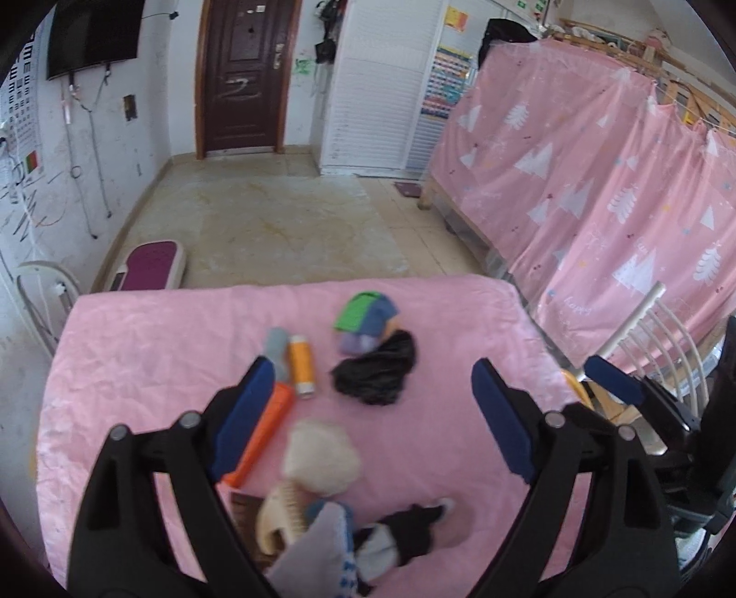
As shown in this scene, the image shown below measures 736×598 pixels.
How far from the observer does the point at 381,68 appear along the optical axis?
168.1 centimetres

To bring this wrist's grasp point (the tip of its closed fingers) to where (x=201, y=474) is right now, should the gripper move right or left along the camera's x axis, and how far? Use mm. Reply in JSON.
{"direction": "left", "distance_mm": 41}

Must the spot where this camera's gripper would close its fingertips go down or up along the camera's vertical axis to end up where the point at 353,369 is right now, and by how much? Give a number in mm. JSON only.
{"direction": "down", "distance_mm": 25}

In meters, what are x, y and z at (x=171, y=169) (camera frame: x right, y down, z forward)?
(-1.864, -1.121, 1.964)

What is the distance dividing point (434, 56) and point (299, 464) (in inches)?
102.98

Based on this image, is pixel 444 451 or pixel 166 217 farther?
pixel 166 217

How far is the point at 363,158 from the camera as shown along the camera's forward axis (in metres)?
2.26

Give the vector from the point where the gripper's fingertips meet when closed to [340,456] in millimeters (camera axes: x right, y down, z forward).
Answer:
(-20, 72, 29)

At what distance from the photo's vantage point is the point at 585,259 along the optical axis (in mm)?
1009

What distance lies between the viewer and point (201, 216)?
1571 millimetres

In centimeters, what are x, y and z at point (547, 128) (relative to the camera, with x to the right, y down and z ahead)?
(91.0, -84.2, 108.3)

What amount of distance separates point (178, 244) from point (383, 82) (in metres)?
1.86

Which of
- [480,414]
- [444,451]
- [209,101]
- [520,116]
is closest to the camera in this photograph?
[444,451]

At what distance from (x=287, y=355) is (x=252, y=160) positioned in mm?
2622

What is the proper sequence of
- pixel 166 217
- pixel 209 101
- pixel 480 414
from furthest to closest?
pixel 209 101, pixel 166 217, pixel 480 414

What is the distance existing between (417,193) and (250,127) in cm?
171.9

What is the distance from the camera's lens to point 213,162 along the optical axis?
7.089 feet

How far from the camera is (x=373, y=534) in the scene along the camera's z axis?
124 mm

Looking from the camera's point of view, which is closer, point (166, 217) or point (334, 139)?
point (166, 217)

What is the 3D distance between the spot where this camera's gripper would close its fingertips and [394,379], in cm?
8.2

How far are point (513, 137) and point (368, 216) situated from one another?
1.08 meters

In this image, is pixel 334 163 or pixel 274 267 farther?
pixel 334 163

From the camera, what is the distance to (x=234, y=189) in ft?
6.11

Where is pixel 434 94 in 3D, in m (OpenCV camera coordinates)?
(0.531, -1.694, 1.974)

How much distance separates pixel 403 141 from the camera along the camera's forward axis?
88.01 inches

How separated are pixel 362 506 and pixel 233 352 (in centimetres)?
16.8

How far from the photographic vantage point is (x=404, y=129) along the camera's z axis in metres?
2.14
